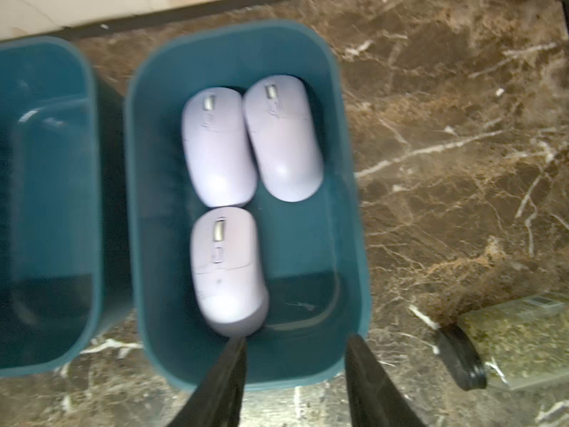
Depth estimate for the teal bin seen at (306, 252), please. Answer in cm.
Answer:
The estimated depth of the teal bin seen at (306, 252) from the camera is 22.6 cm.
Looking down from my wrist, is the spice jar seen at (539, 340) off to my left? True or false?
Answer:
False.
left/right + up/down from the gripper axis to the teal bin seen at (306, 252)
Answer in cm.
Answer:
In the tool frame, pointing the fingers straight at the teal bin seen at (306, 252) calls for a shift of 0.9 cm right and 4.5 cm down.
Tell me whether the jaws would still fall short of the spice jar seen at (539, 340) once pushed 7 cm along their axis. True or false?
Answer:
False.
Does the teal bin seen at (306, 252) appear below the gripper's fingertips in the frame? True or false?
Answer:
False.
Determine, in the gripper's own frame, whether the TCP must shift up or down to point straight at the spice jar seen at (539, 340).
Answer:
To aim directly at the spice jar seen at (539, 340), the end effector must shift, in its own frame, down.
